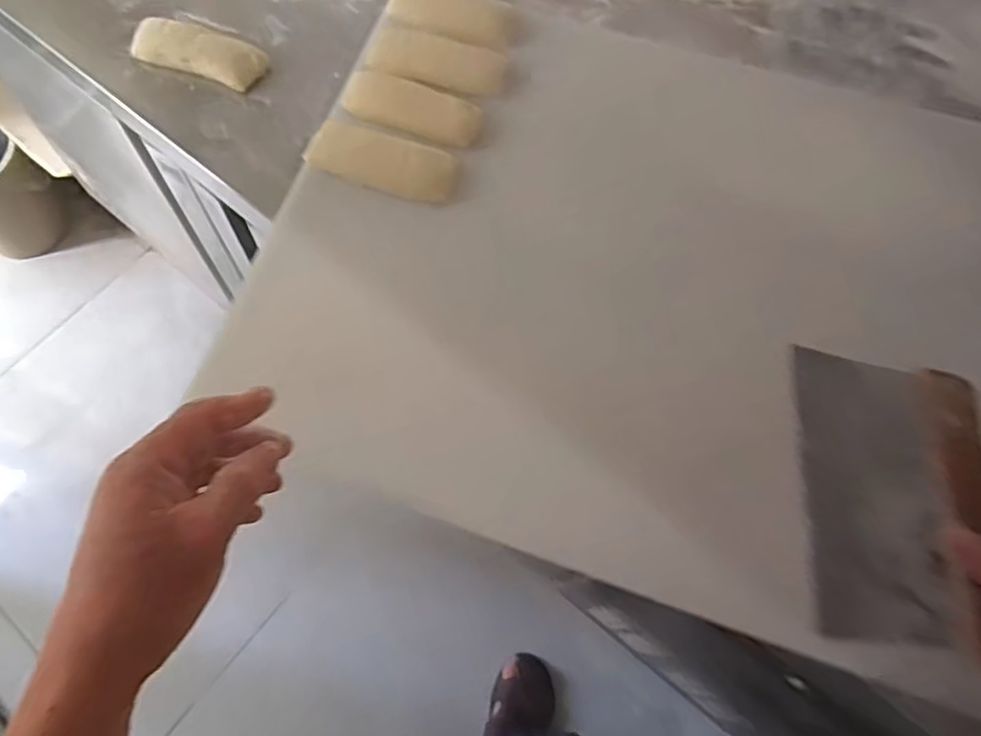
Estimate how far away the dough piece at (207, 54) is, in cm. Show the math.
Edge pixels: (134, 32), (267, 73)
Physical span ≈ 13.4 cm
Apparent span = √((267 − 134)² + (73 − 32)²) = 139 px
Focal length ≈ 670 px
Depth = focal length × physical span ÷ apparent span = 670 × 13.4 ÷ 139 = 64.6 cm
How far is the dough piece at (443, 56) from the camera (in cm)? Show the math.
Edge pixels: (368, 42), (506, 82)
Physical span ≈ 13.5 cm
Apparent span = √((506 − 368)² + (82 − 42)²) = 144 px
Depth = focal length × physical span ÷ apparent span = 670 × 13.5 ÷ 144 = 62.8 cm
